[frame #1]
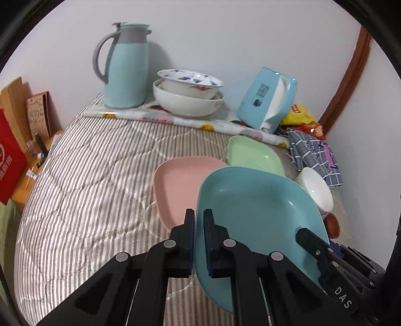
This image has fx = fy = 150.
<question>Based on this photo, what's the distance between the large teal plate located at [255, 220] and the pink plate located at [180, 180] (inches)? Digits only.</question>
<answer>6</answer>
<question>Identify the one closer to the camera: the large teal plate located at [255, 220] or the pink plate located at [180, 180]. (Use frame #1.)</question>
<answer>large teal plate</answer>
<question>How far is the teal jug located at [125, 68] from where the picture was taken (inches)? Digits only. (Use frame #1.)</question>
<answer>11</answer>
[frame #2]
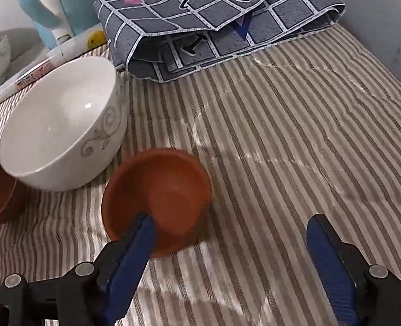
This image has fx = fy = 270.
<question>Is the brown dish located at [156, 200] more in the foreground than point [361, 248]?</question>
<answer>No</answer>
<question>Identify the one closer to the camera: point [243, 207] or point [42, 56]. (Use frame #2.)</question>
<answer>point [243, 207]</answer>
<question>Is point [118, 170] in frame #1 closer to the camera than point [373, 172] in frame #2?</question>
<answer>No</answer>
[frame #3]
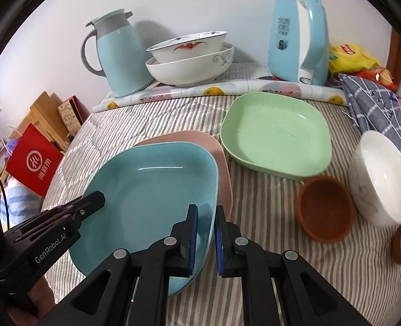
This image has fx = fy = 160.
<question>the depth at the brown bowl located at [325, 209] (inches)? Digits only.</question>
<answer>5</answer>
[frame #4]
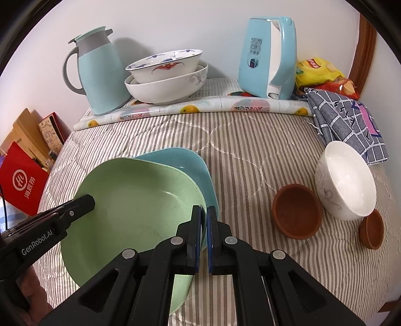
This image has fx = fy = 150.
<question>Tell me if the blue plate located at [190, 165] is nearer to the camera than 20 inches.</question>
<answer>Yes</answer>
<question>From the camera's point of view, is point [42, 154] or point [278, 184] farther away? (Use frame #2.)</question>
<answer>point [42, 154]</answer>
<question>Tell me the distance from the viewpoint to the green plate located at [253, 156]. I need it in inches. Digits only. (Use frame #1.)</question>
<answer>14</answer>
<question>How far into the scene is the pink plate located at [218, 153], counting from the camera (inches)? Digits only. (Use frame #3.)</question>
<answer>7</answer>
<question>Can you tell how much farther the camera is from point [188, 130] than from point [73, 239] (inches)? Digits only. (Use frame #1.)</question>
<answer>8</answer>
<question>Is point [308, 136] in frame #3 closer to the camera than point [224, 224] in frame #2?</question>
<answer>No</answer>
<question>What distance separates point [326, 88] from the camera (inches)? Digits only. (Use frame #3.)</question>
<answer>8</answer>
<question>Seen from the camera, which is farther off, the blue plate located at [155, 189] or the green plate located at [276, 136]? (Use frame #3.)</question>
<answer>green plate</answer>
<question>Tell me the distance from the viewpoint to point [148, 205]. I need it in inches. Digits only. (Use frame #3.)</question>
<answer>6</answer>
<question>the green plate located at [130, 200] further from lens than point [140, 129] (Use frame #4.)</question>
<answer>No</answer>
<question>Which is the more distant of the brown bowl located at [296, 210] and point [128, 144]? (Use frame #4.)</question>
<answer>point [128, 144]</answer>
